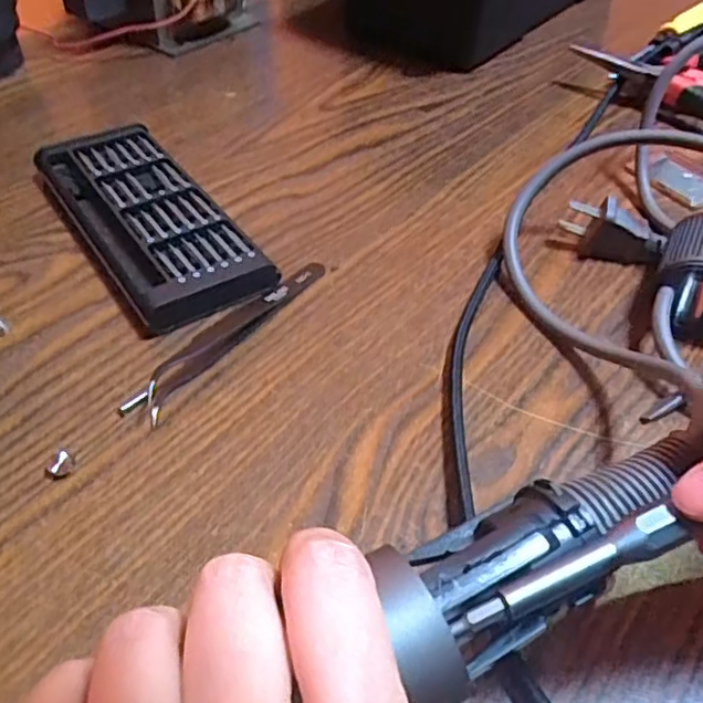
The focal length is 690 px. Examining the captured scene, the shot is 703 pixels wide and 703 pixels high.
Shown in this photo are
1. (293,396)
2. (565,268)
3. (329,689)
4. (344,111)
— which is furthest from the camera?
(344,111)

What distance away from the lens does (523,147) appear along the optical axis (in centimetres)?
41.9

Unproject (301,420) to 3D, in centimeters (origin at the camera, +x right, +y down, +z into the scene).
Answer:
(-2.0, 2.7, 26.8)

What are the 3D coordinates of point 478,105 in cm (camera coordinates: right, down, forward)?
(8.4, -16.3, 45.4)

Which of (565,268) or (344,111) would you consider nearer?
(565,268)

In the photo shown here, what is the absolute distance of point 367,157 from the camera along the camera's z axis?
40.9cm

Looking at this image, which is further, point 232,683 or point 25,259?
point 25,259

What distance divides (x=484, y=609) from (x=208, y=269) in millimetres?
209

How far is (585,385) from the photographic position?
28.4 cm

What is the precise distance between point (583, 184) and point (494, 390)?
0.561ft

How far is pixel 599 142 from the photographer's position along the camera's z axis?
0.326 meters

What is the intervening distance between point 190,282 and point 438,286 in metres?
0.115

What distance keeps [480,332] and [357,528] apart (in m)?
0.116

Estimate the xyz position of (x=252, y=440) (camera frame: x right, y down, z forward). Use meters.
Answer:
(-0.038, 0.034, 0.260)

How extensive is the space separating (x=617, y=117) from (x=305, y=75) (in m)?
0.212

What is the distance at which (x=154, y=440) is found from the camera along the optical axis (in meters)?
0.259

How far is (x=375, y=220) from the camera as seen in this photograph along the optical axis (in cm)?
36.6

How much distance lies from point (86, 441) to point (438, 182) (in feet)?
0.785

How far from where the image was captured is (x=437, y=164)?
404 millimetres

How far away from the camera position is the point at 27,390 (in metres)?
0.274

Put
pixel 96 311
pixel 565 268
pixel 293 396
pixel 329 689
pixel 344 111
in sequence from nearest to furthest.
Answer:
pixel 329 689, pixel 293 396, pixel 96 311, pixel 565 268, pixel 344 111

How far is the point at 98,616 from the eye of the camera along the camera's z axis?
0.211 meters
